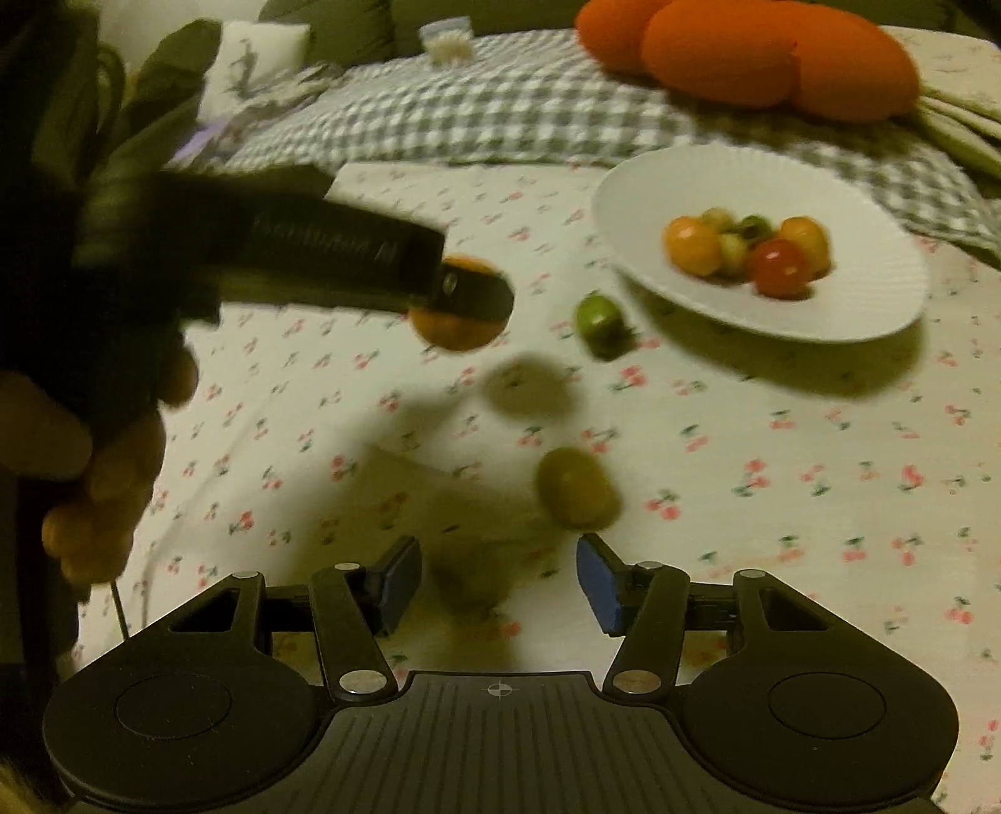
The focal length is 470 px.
Operator: Horizontal centring check: should the red tomato seen at column 776, row 264 move left or right, with the camera held still? Answer in JSON.
Robot: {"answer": "left"}
Operator: The location of the green fruit seen at column 579, row 496: how do I move the orange pumpkin cushion seen at column 613, row 46 there, using the camera's left/right, up/down and forward/back? Report lengths in cm. Use signs: + is right and up and forward. Answer in JSON.
Robot: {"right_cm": -6.8, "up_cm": -35.8, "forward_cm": -12.4}
Operator: The white ribbed plate seen at column 874, row 292 won't move. To reach it, does the green fruit seen at column 579, row 496 go up or down in the image? Answer in JSON.
Robot: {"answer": "up"}
Operator: Which way must the orange pumpkin cushion seen at column 613, row 46 move to reach the white ribbed plate seen at column 874, row 292, left or right? Answer in JSON.
Robot: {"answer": "right"}
Operator: Is the width of the green fruit seen at column 579, row 496 too great for fingers that open to 1.4 centimeters? Answer in JSON.
Robot: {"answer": true}
Operator: To get to the white ribbed plate seen at column 874, row 292, which way along the depth axis does the orange pumpkin cushion seen at column 613, row 46 move, closer to the camera or farther from it? Answer in JSON.
Robot: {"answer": "closer"}
Operator: For the red tomato seen at column 776, row 264 to reach the green fruit seen at column 579, row 496, which vertical direction in the image does it need to move? Answer in JSON.
Robot: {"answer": "down"}
